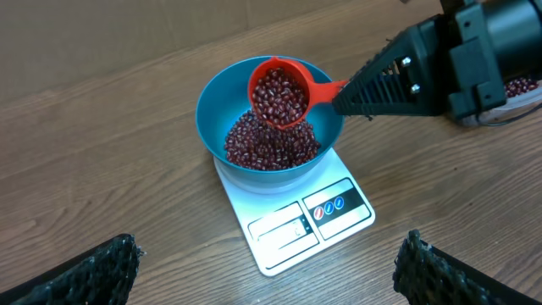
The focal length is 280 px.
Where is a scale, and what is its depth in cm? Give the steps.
Location: (300, 214)
Edges: (238, 219), (348, 171)
Span in the image = √((348 − 238)² + (219 − 171)²) = 120 px
Physical span ≈ 15.1 cm
Depth = focal length × physical span ÷ span in the image = 280 × 15.1 ÷ 120 = 35.2 cm
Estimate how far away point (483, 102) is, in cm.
16.6
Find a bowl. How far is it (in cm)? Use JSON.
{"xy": [223, 102], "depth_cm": 35.5}
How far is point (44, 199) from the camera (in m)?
0.373
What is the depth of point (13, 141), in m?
0.428
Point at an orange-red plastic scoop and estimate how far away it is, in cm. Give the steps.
Location: (284, 92)
Edges: (279, 128), (304, 66)
Span in the image = √((304 − 279)² + (128 − 66)²) = 67 px
Physical span ≈ 6.1 cm
Depth = focal length × physical span ÷ span in the image = 280 × 6.1 ÷ 67 = 25.5 cm
